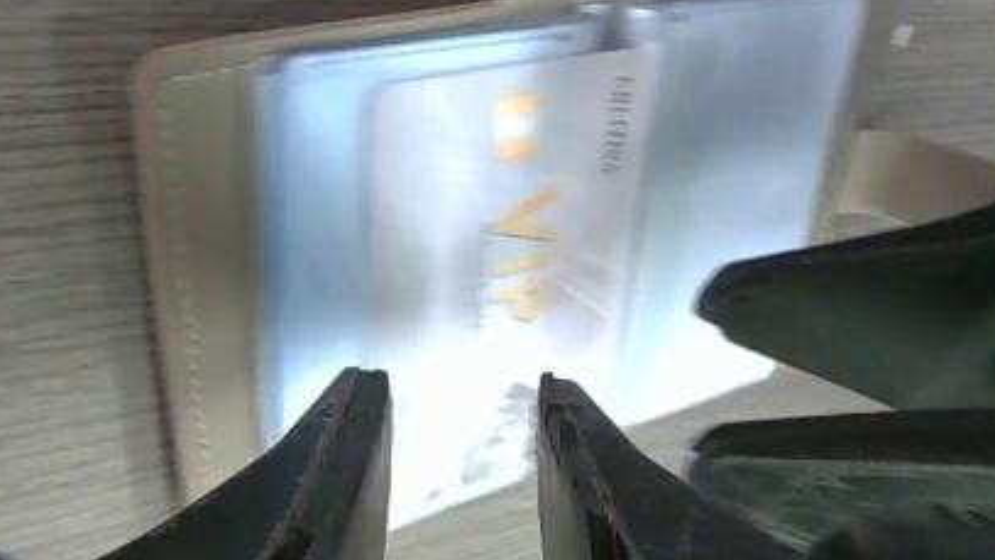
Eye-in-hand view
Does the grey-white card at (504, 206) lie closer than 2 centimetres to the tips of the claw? no
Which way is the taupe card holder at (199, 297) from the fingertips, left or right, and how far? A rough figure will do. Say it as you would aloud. four centimetres to the left
